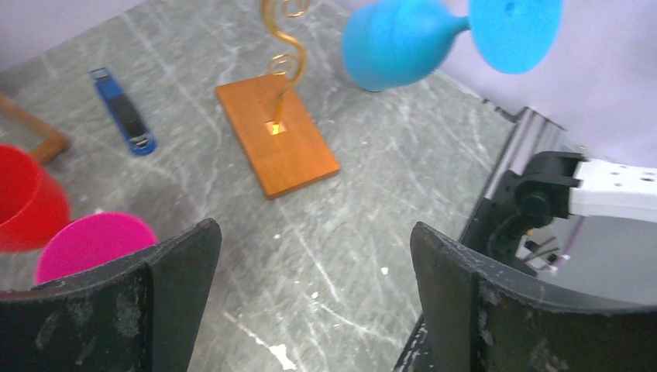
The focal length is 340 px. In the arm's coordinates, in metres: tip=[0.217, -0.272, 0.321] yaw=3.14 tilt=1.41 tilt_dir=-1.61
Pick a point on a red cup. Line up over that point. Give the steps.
Red cup: pixel (35, 209)
Spot straight below the gripper: (273, 323)
Gap right in the picture ≈ -0.212 m
Gap up in the picture ≈ 0.059 m
Picture right, in the arm's axes = (cos(yaw), sin(yaw)) = (cos(3.14), sin(3.14)) = (-1.000, 0.002)
Picture up, in the arm's axes = (-sin(yaw), cos(yaw)) = (-0.002, -1.000)
Move = gap right × picture right + gap up × picture up = -0.212 × (-1.000, 0.002) + 0.059 × (-0.002, -1.000) = (0.212, -0.059) m
Target = tip + move = (0.217, -0.272) + (0.212, -0.059) = (0.429, -0.331) m
Length of the move = √(0.212² + (-0.059)²) = 0.220 m
Lined up before the move (within 0.02 m)? 0.220 ≥ 0.02, so no
